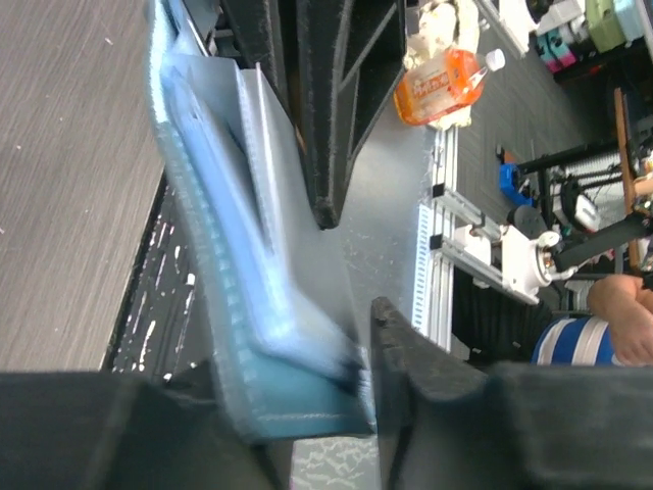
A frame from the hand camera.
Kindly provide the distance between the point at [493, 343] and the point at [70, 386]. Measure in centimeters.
They're about 116.1 centimeters apart.
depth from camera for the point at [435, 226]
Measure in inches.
34.3 inches.
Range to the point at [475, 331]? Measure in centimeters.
Looks like 110.9 centimeters.
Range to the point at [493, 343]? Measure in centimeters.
Depth: 108.4 centimeters.
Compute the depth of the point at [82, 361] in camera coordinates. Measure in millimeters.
412 millimeters or so.
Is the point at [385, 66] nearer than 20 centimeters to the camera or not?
Yes
